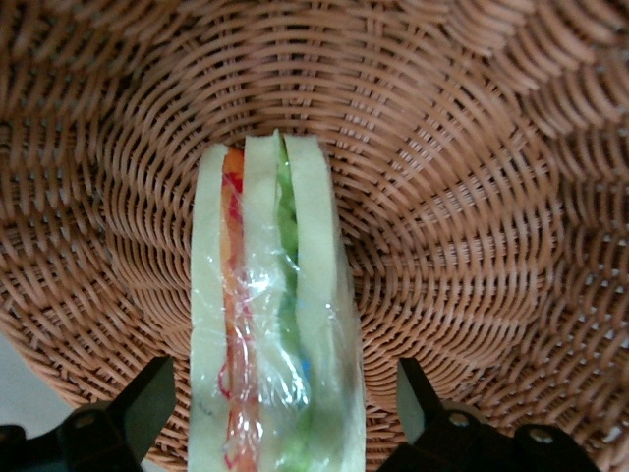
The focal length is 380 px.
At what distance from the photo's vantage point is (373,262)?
168 millimetres

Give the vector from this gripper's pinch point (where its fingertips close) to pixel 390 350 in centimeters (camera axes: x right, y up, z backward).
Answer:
(5.0, -0.4, -3.3)

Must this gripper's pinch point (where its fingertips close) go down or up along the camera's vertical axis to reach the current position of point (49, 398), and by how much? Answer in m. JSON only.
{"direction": "down", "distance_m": 0.075}

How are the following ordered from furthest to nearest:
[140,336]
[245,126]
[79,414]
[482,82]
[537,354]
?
[140,336]
[537,354]
[245,126]
[482,82]
[79,414]

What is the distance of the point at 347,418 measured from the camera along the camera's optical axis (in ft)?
0.393

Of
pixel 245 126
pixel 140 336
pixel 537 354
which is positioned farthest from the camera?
pixel 140 336

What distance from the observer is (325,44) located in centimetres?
13.5

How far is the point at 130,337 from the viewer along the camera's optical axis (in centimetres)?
22.0

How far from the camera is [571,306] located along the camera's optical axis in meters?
0.157

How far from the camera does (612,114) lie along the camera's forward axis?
0.108 metres

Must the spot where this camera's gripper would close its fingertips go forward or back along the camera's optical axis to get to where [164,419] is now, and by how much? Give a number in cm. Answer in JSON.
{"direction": "back", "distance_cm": 2.4}

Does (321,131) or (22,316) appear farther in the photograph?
(22,316)

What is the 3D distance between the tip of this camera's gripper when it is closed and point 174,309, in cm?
8.3

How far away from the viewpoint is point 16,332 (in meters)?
0.181

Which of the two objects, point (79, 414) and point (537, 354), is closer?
point (79, 414)

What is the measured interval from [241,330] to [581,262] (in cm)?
13.2

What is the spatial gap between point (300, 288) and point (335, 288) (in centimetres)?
1.2

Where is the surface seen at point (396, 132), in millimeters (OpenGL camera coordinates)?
(30, 41, -143)

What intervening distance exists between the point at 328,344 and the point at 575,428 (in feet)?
0.391

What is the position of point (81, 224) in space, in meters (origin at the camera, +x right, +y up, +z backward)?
(-0.116, 0.008, -0.187)

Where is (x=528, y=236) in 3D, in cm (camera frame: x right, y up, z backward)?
(8.5, 0.2, -15.2)

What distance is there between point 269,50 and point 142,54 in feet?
0.166

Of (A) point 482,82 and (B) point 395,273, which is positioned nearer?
(A) point 482,82

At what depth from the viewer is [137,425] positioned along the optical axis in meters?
0.118

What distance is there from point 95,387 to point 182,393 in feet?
0.153

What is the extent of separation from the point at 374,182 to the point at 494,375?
0.117 m

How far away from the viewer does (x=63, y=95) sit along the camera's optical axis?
0.480 feet
